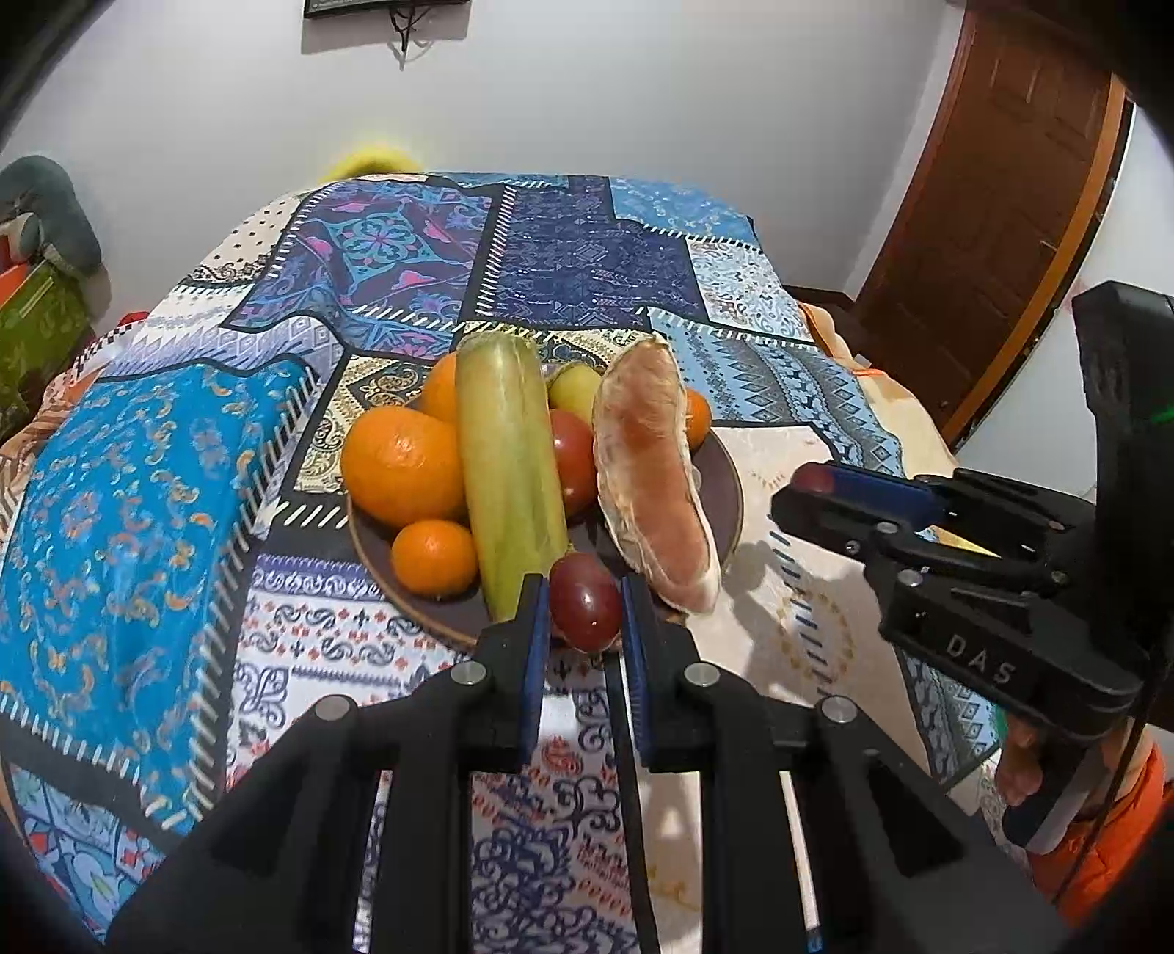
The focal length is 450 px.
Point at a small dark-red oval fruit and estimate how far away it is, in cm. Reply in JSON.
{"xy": [585, 611], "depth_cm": 10.9}
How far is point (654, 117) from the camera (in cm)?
101.1
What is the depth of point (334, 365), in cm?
25.3
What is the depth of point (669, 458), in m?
0.166
